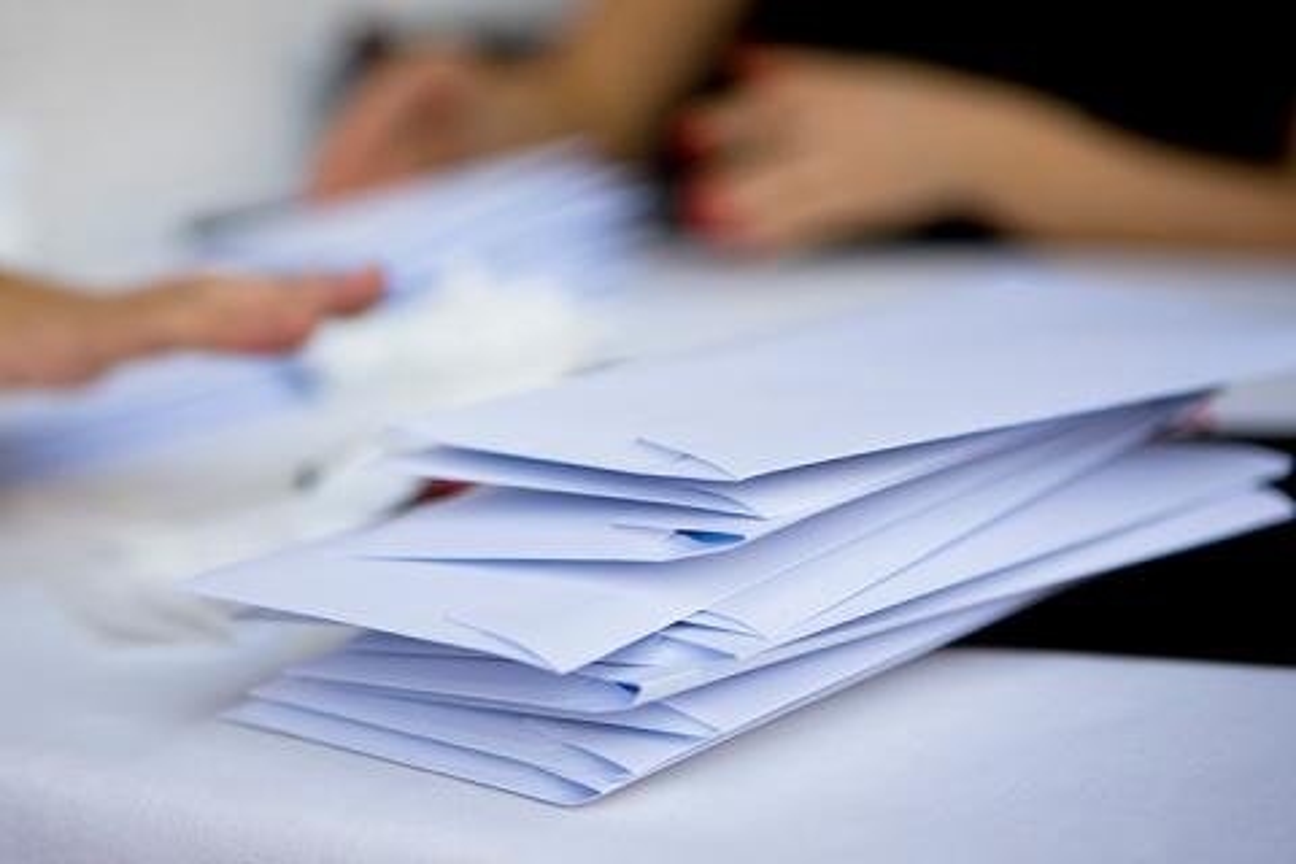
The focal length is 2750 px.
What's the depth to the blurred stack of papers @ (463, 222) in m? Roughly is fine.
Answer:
0.96 metres
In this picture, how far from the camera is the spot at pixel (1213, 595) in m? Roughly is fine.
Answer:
0.66 metres
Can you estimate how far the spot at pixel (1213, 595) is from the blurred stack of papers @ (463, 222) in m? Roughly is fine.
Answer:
0.37 metres
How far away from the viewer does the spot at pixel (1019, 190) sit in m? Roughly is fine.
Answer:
1.08 metres
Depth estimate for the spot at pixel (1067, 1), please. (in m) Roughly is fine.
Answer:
1.20 metres
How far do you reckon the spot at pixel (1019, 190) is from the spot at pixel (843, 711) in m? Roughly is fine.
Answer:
0.50 metres
